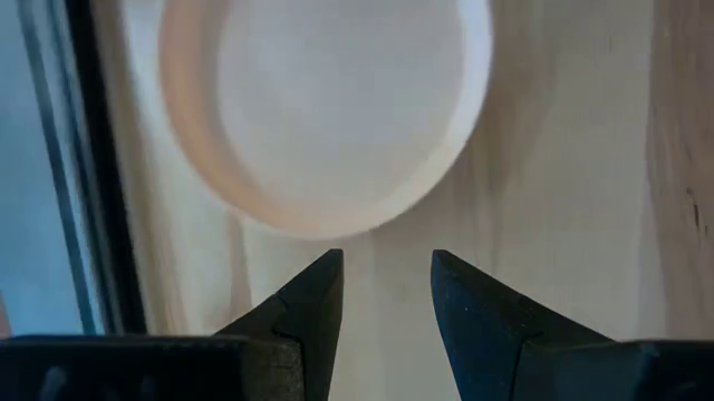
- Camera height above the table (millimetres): 201
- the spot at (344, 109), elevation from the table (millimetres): 0
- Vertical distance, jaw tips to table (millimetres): 98
